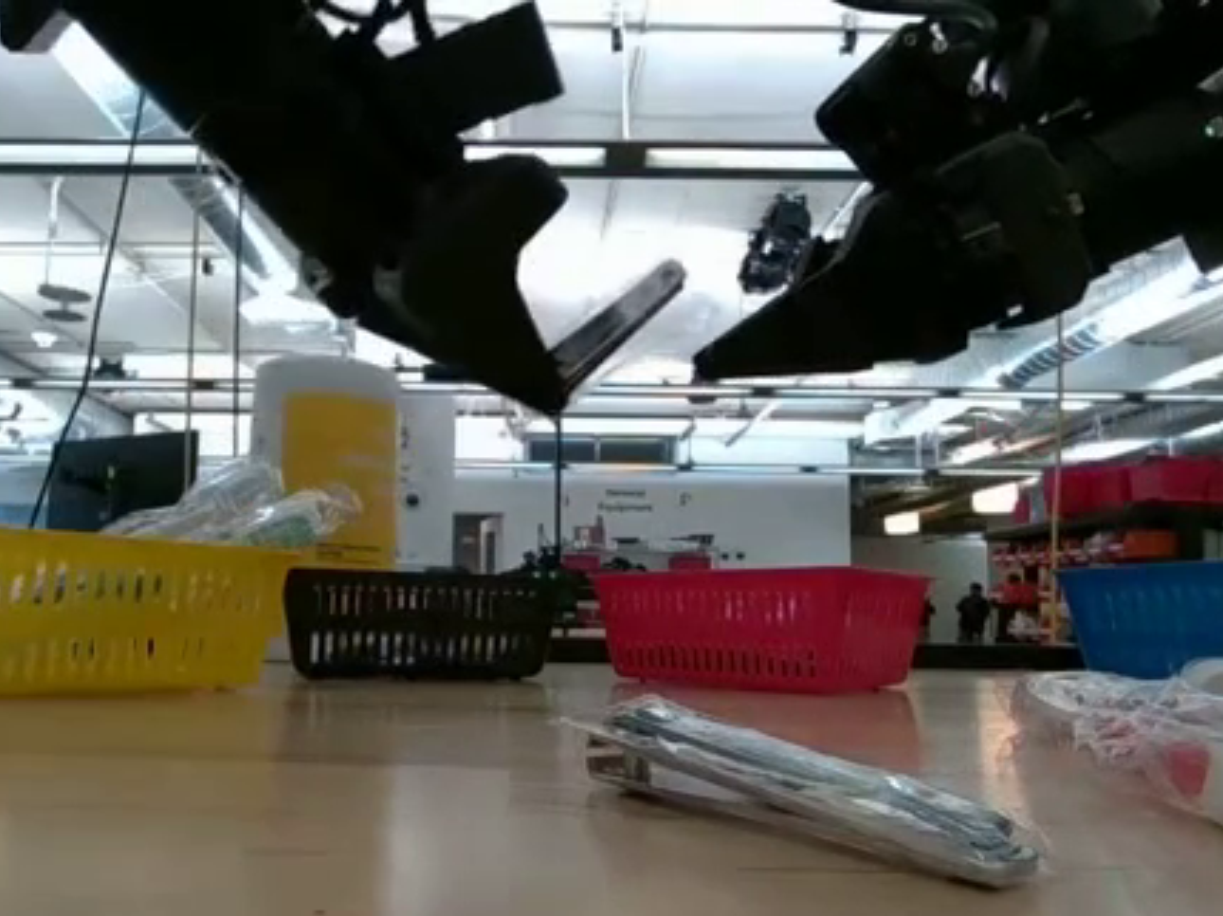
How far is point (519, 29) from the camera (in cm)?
30.1
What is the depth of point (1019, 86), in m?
0.364
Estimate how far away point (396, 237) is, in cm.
24.4
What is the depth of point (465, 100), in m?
0.301
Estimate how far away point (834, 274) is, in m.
0.331
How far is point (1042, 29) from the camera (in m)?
0.350
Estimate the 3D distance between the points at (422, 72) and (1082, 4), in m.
0.247
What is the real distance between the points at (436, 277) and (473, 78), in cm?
9.6
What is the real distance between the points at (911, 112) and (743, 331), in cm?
9.8
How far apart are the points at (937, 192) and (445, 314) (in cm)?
20.3
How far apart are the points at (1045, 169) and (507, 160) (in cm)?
15.8
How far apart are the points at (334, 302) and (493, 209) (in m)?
0.158
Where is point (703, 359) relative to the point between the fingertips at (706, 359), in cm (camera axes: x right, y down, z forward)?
0.2, -0.2, 1.4
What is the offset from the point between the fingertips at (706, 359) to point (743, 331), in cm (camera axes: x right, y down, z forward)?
0.9, -0.7, -2.1
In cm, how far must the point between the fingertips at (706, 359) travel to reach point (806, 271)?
6.2
